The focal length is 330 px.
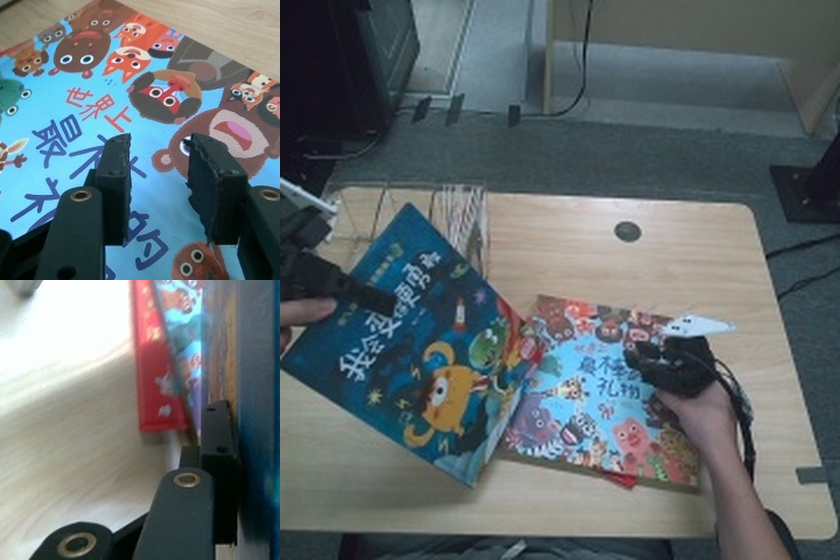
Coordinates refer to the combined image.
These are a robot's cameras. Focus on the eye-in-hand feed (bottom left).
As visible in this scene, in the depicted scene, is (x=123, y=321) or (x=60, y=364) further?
(x=123, y=321)

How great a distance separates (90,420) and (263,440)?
265 mm

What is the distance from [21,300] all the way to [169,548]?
0.289m

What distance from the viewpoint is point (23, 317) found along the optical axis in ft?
0.982

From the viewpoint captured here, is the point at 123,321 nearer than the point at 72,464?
No

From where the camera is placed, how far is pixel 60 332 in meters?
0.311

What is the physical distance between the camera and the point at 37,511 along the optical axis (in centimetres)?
29.6

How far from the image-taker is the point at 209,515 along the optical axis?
0.203ft

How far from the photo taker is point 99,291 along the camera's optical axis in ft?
1.079

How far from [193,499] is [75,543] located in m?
0.024

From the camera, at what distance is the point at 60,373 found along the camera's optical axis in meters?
0.310

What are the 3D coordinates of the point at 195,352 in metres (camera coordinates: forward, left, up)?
(0.348, -0.059, 0.072)

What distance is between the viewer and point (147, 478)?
0.341 meters

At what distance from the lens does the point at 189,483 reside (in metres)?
0.075

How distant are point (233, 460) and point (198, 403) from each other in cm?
27.0

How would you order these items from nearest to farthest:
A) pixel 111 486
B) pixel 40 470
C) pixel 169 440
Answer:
pixel 40 470
pixel 111 486
pixel 169 440

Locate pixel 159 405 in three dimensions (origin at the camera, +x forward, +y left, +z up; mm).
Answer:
(339, -20, 15)
